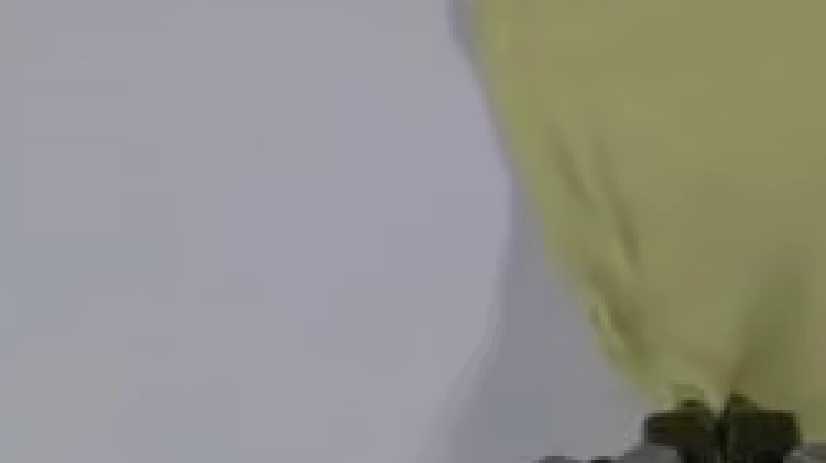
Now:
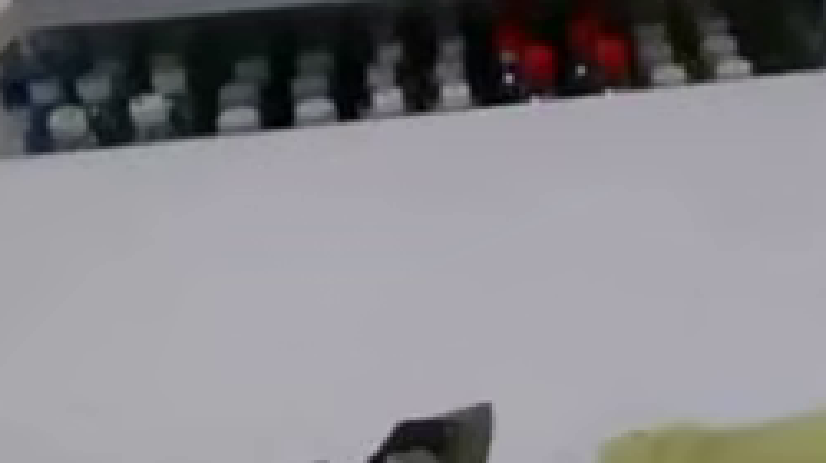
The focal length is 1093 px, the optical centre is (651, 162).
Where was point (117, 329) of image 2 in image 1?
[165, 30]
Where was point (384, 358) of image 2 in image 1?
[361, 47]
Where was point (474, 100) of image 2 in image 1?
out of view
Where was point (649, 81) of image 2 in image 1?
out of view
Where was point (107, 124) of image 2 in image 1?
out of view
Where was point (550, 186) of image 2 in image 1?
out of view
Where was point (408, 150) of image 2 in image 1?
out of view
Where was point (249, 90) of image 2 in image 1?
out of view
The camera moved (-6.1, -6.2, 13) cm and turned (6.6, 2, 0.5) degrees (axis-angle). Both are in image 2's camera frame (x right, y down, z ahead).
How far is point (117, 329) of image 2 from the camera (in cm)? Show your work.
In image 1: (165, 30)
Lens distortion: small
With the camera's turn undone = (165, 30) rotated by (-6.6, -2, -0.5) degrees = (122, 160)
Shift in y = 160 - 329 = -169 px
Pixels from centre = 160 - 162 = -2 px
Depth = (focal length * move down - pixels from centre * move ahead) / shift = (1093 * (-6.2) - (-2) * 13) / (-169) = (-6776.6 - (-26)) / (-169) = -6750.6 / (-169) = 39.9 cm
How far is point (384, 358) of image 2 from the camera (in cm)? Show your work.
In image 1: (361, 47)
Lens distortion: small
With the camera's turn undone = (361, 47) rotated by (-6.6, -2, -0.5) degrees = (321, 176)
Shift in y = 176 - 358 = -182 px
Pixels from centre = 176 - 162 = 14 px
Depth = (focal length * move down - pixels from centre * move ahead) / shift = (1093 * (-6.2) - 14 * 13) / (-182) = (-6776.6 - 182) / (-182) = -6958.6 / (-182) = 38.2 cm
